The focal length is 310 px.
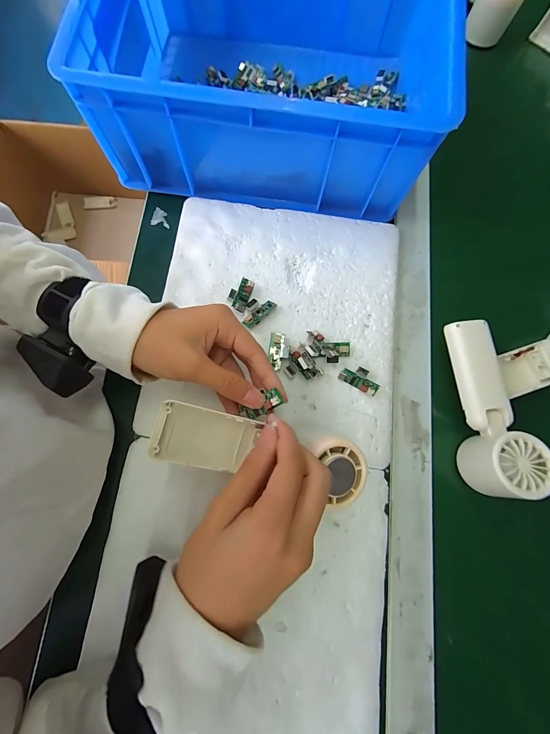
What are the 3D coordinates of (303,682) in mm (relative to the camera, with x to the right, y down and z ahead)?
(23, 264, 269)

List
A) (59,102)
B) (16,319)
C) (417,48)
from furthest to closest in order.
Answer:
(59,102) > (417,48) > (16,319)

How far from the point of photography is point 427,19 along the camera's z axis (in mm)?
356

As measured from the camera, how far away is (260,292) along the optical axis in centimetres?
33.2

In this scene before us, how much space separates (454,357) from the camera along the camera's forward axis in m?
0.32

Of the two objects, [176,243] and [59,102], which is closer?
[176,243]

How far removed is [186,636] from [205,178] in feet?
1.30

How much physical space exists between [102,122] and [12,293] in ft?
0.60

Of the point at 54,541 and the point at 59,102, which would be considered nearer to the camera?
the point at 54,541

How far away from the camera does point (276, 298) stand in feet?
1.08

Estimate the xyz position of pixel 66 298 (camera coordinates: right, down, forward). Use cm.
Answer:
(-16.5, -5.5, 23.8)

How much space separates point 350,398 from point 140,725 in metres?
0.26

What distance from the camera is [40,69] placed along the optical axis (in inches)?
57.91

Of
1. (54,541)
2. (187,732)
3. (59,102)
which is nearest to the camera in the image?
(187,732)

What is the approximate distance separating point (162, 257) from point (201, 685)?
35.3cm

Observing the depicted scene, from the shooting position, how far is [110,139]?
0.30 metres

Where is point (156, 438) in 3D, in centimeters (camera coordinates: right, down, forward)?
(-8.5, 5.0, 22.0)

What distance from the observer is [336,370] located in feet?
1.04

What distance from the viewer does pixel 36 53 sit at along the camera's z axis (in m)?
1.46

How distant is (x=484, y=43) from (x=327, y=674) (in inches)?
30.49

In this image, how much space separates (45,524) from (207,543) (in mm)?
121

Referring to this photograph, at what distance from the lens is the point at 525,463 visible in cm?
27.4
